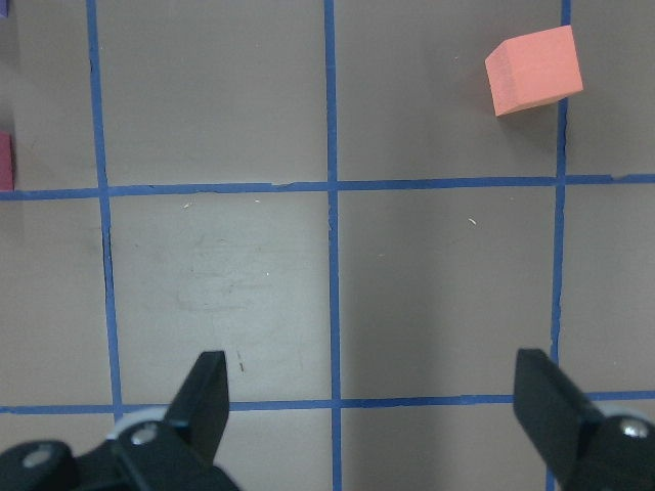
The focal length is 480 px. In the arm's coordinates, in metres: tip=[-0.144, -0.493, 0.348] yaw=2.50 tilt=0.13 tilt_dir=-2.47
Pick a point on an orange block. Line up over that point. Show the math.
Orange block: at (533, 71)
Where the gripper would land: (344, 253)
Error right in the image ~ 0.172 m
Error up in the image ~ 0.169 m
Image right, in the arm's axes = (cos(yaw), sin(yaw)) = (cos(2.50), sin(2.50)) = (-0.801, 0.598)
Image up, in the arm's axes = (-sin(yaw), cos(yaw)) = (-0.598, -0.801)
Move = error right * image right + error up * image up = 0.172 * (-0.801, 0.598) + 0.169 * (-0.598, -0.801) = (-0.239, -0.033) m
New position = tip + move = (-0.144, -0.493) + (-0.239, -0.033) = (-0.383, -0.526) m
Distance to move = sqrt((-0.239)**2 + (-0.033)**2) = 0.241 m
Lined up already (within 0.02 m)? 0.241 >= 0.02, so no
